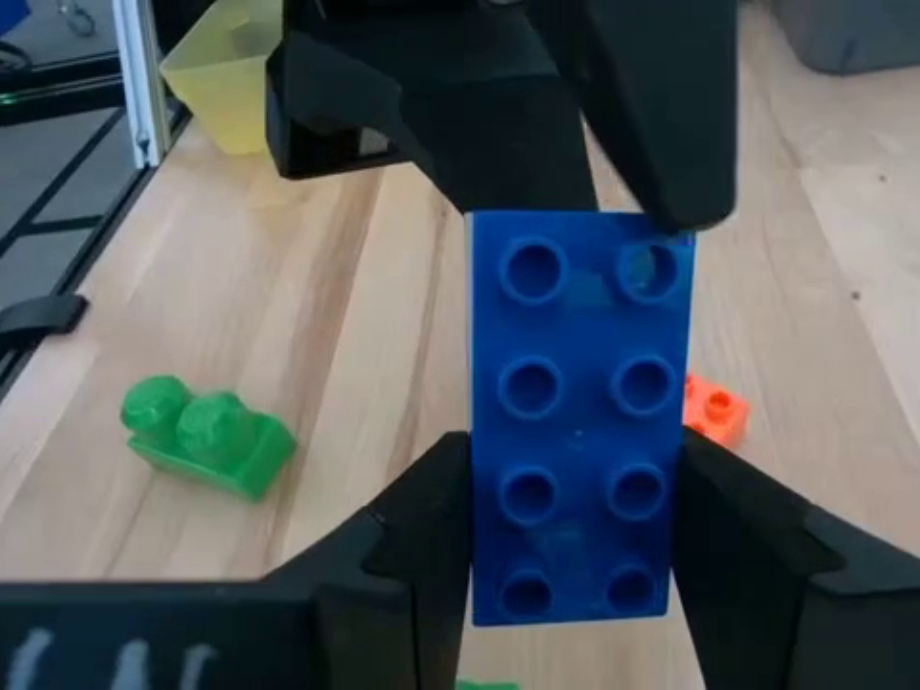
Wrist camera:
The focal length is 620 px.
> In this photo, with respect to the small green two-stud plastic brick seen at x=202, y=437, does the small orange block seen at x=713, y=409 appear left or right?
right
> Is the 1.4 centimetres opening of the gripper too small for the blue block seen at x=577, y=275? (Y/N)
Y
> Seen from the camera, does the blue block seen at x=577, y=275 appear farther or closer than the small orange block seen at x=713, y=409?
closer
> Direction check: does moving the small green two-stud plastic brick seen at x=202, y=437 to the blue block seen at x=577, y=275 mean going left or right in the image?
right
> quick one: in the image, would the small green two-stud plastic brick seen at x=202, y=437 go down or up to get to the blue block seen at x=577, y=275?
up
> depth check: moving the blue block seen at x=577, y=275 to the small green two-stud plastic brick seen at x=202, y=437, does it go closer to the camera or farther from it?
farther
> Does the small orange block seen at x=713, y=409 need to move down or up in the image so that it reaches the blue block seen at x=577, y=275?
up
